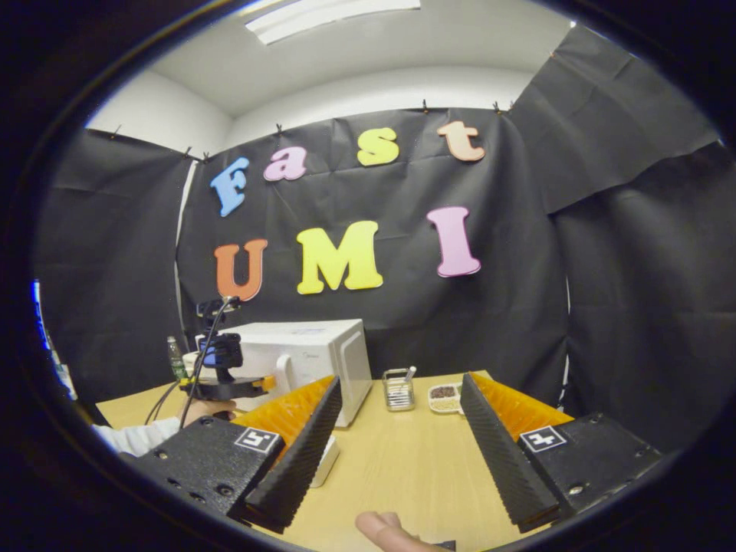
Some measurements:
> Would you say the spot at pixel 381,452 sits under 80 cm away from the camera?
Yep.
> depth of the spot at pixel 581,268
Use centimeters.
I'd say 63.8 cm.
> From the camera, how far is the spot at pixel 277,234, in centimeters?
The camera is 104.4 cm from the spot at pixel 277,234.
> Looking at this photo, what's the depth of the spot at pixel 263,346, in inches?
Around 19.7 in.
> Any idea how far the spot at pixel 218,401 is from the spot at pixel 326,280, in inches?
I'd say 27.8 in.
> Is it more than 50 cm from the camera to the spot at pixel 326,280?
Yep.
